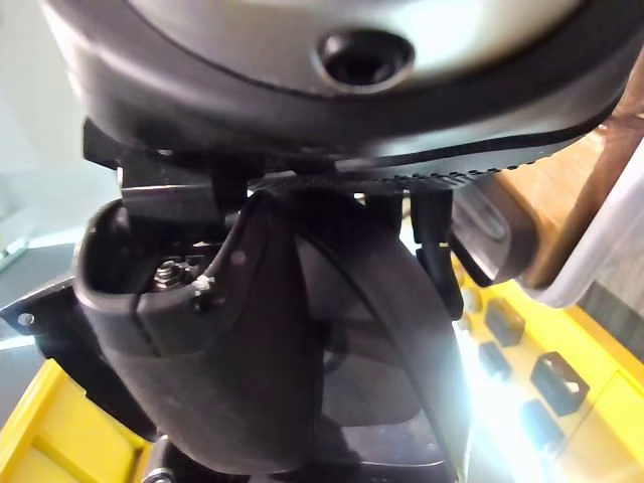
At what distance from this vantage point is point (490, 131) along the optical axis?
0.061 metres

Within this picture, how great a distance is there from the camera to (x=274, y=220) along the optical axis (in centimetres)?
7.5

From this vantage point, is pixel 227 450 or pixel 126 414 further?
pixel 126 414

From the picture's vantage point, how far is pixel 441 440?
0.102m

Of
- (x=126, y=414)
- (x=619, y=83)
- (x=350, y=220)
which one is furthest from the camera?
(x=126, y=414)

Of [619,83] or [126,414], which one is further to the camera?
[126,414]

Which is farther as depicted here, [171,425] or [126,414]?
[126,414]

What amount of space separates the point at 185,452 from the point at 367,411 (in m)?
0.056

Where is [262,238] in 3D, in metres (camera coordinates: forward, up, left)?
(0.068, 0.002, 0.015)

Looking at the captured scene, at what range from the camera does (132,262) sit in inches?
2.75

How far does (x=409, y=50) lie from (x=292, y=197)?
0.056m

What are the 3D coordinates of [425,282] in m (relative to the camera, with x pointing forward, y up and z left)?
(0.099, -0.012, -0.032)

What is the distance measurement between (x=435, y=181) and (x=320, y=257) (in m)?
0.040

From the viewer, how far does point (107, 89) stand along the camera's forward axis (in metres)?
0.054

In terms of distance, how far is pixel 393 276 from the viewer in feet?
0.311

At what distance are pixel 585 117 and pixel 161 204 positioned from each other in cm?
9.6

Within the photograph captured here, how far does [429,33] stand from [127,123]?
5.8 centimetres

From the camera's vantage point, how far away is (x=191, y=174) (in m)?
0.068

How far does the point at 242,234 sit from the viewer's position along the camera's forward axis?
0.064 m

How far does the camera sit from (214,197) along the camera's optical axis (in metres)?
0.068

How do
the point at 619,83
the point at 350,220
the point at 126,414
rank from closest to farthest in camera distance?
the point at 619,83 < the point at 350,220 < the point at 126,414

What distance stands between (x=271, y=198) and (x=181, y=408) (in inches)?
2.02

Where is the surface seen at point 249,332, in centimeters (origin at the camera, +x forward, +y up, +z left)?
(6.3, -1.8, 1.6)
